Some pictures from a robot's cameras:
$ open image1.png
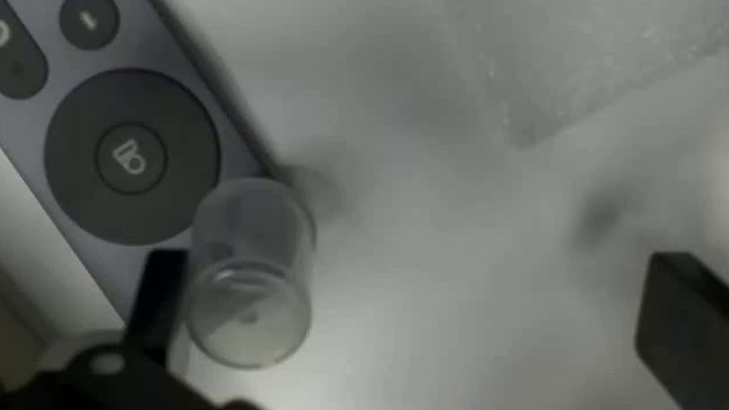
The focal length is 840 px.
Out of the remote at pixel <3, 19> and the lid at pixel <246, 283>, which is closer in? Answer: The lid
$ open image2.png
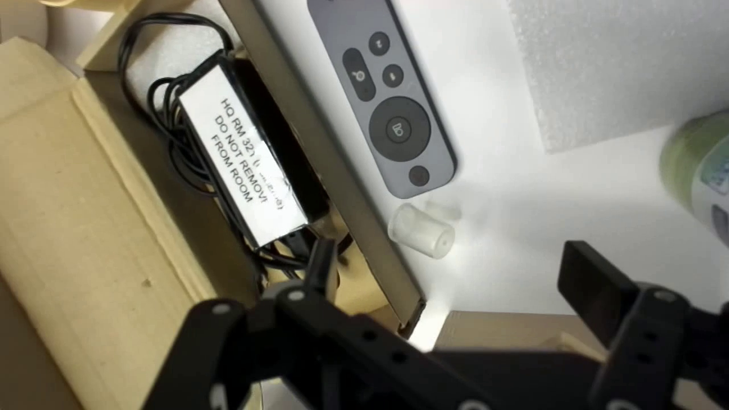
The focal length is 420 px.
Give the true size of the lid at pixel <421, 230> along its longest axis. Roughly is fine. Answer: 4 centimetres
